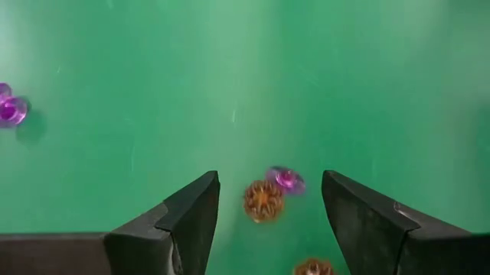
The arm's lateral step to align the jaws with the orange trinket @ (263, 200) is 0.1 centimetres to the left.
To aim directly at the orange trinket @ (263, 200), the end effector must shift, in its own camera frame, down.
